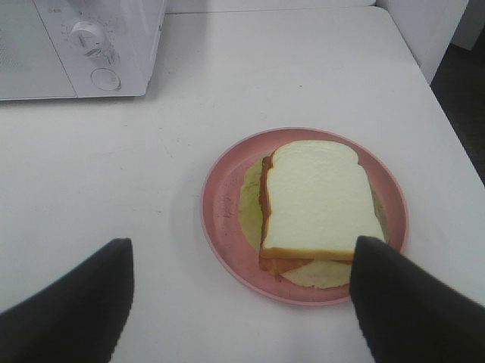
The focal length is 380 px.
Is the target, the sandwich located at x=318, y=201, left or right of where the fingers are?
Right.
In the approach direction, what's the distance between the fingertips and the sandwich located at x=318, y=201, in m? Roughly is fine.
0.22 meters.
